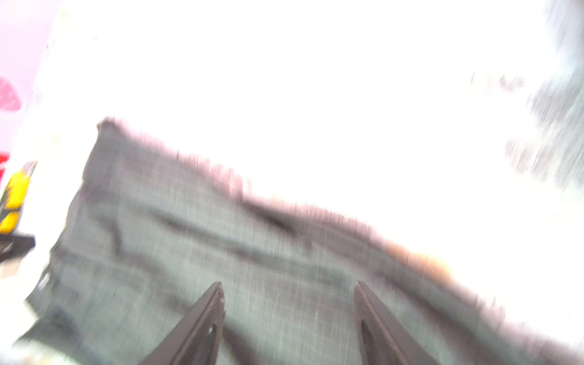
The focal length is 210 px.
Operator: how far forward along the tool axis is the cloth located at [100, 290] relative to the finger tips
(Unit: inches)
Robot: About 4 inches
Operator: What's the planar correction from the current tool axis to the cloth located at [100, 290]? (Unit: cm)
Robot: Left by 24 centimetres, then down by 15 centimetres
